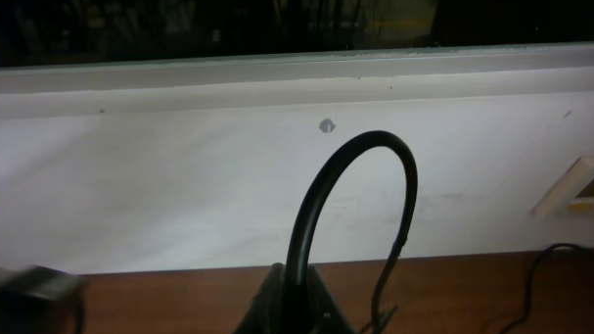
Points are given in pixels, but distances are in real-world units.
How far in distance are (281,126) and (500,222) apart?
1.384 feet

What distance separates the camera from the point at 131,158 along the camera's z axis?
1.223ft

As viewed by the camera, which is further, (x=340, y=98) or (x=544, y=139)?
(x=544, y=139)

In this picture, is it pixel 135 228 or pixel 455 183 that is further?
pixel 135 228

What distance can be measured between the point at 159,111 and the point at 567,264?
2.429ft

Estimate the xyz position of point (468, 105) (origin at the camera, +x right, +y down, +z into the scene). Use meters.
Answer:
(0.186, -0.067, 0.343)

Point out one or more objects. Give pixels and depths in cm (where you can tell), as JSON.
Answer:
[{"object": "cables", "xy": [304, 217]}, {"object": "white wall", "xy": [182, 183], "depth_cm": 41.2}]

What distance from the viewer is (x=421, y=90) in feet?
1.11

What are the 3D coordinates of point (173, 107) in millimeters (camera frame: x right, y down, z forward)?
(-128, -62, 327)

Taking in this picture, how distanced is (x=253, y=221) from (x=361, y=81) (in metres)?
0.26

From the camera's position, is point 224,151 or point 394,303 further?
point 394,303

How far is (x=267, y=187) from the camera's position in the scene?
1.397 ft

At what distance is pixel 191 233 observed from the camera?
0.50 metres

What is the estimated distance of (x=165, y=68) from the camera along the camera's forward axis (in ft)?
1.12

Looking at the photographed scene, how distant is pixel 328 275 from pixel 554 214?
0.38 metres

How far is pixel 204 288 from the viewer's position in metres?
0.57

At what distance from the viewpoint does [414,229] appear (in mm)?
527

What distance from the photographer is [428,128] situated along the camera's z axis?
36.4 cm
